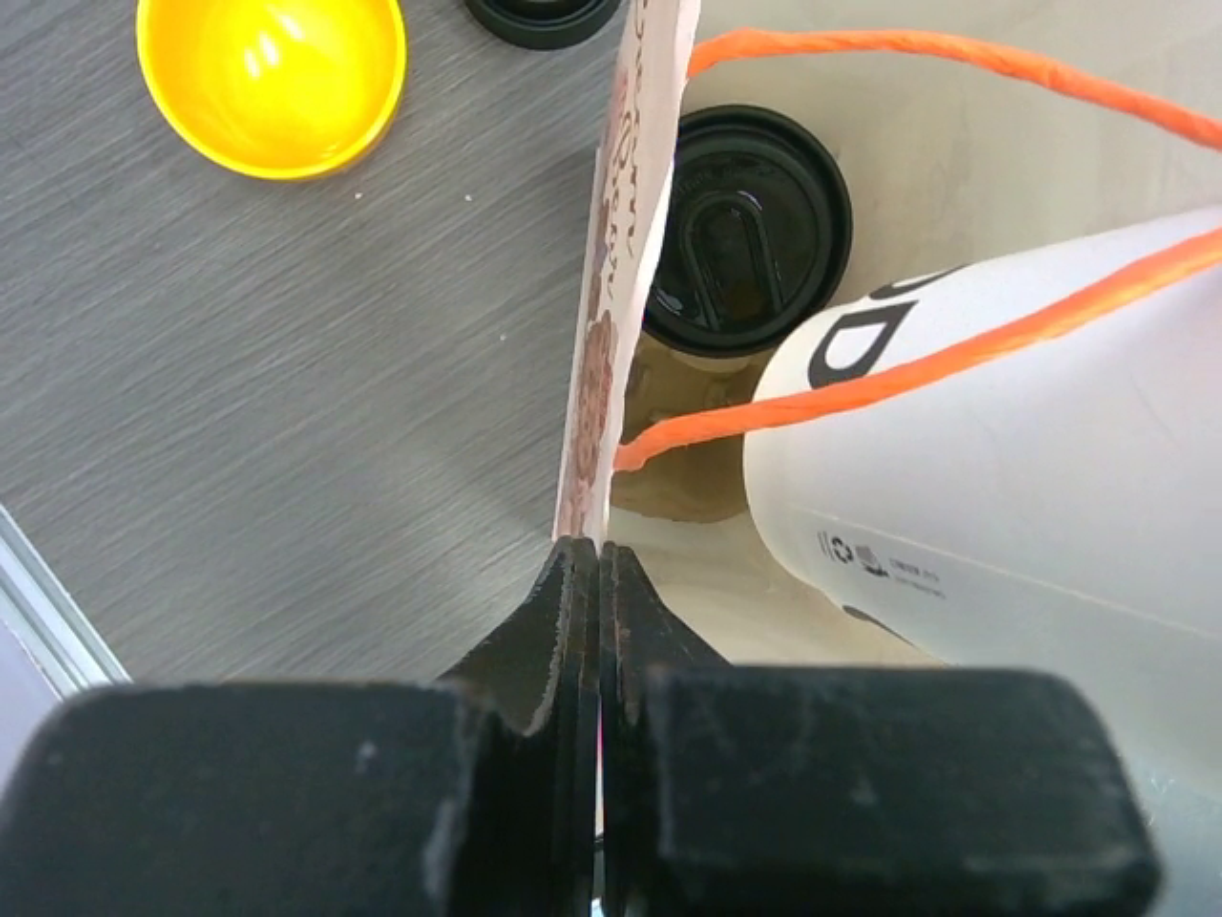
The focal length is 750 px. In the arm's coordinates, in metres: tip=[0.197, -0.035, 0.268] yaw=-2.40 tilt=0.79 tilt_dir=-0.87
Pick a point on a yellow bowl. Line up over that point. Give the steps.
Yellow bowl: pixel (277, 86)
Spot straight below the gripper: (579, 453)
Gap right in the picture: about -0.144 m
Gap up in the picture: about 0.177 m
Picture right, in the arm's axes = (cos(yaw), sin(yaw)) = (cos(-2.40), sin(-2.40)) = (-0.737, -0.675)
Picture up, in the arm's axes = (-sin(yaw), cos(yaw)) = (0.675, -0.737)
Move = gap right * picture right + gap up * picture up = -0.144 * (-0.737, -0.675) + 0.177 * (0.675, -0.737) = (0.226, -0.033) m
New position = tip + move = (0.197, -0.035) + (0.226, -0.033) = (0.423, -0.068) m
Distance to move = sqrt(0.226^2 + (-0.033)^2) = 0.228 m
Lined up before moving (within 0.02 m)? 0.228 >= 0.02, so no
